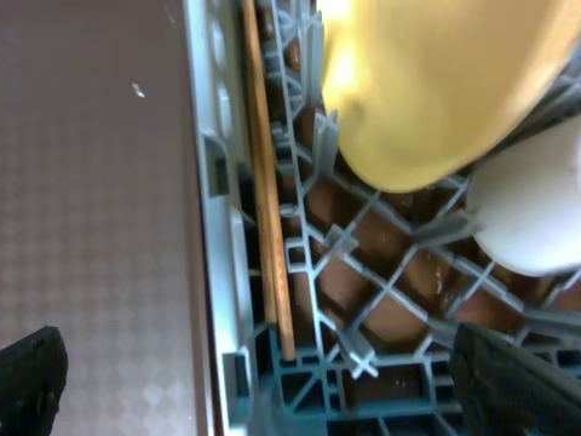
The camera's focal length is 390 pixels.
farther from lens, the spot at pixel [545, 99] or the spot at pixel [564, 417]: The spot at pixel [545, 99].
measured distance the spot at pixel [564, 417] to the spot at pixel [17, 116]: 14 inches.
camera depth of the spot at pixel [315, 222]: 10 inches.
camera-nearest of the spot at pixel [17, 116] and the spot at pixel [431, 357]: The spot at pixel [431, 357].
